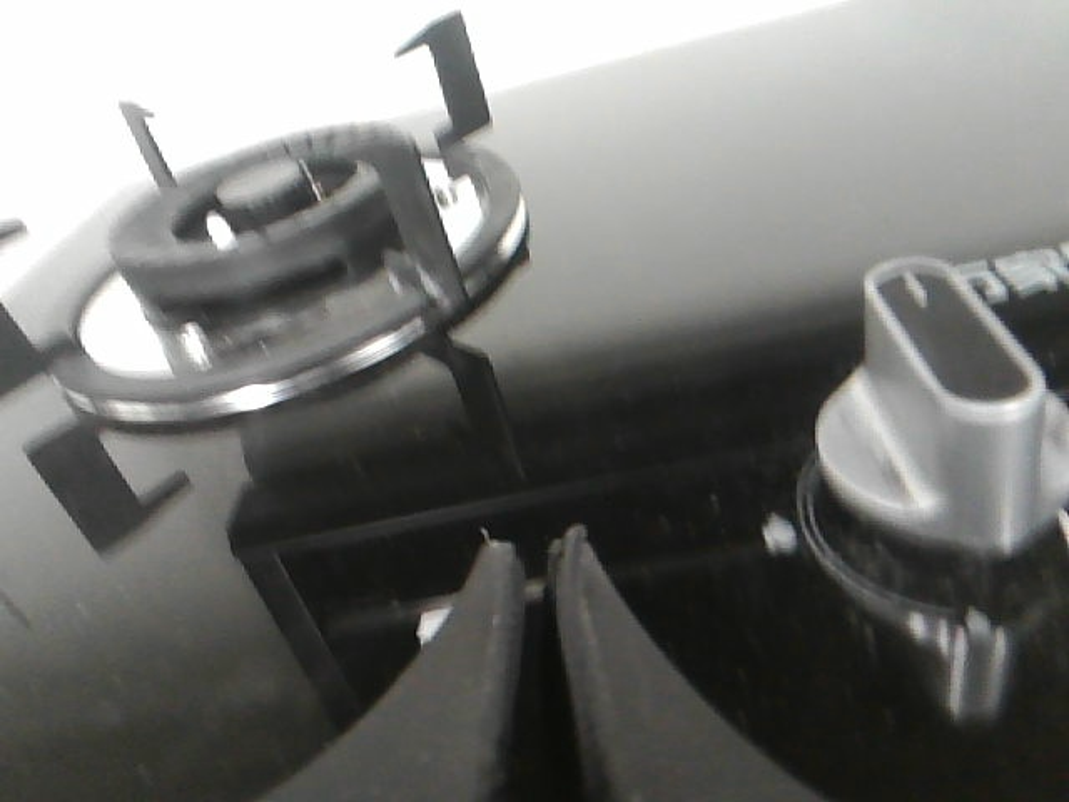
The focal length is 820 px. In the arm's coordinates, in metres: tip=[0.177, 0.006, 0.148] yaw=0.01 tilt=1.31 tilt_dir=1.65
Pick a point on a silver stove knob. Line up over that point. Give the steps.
Silver stove knob: pixel (944, 420)
Where the gripper would land: (583, 748)
Gap right in the image ≈ 0.065 m
Gap up in the image ≈ 0.025 m
Image right, in the arm's axes = (cos(yaw), sin(yaw)) = (cos(0.01), sin(0.01)) = (1.000, 0.010)
Image up, in the arm's axes = (-sin(yaw), cos(yaw)) = (-0.010, 1.000)
Move = gap right × image right + gap up × image up = 0.065 × (1.000, 0.010) + 0.025 × (-0.010, 1.000) = (0.065, 0.026) m
Goal = tip + move = (0.177, 0.006) + (0.065, 0.026) = (0.242, 0.032) m
Distance to move = √(0.065² + 0.026²) = 0.070 m
Already lined up (within 0.02 m)? 0.070 ≥ 0.02, so no
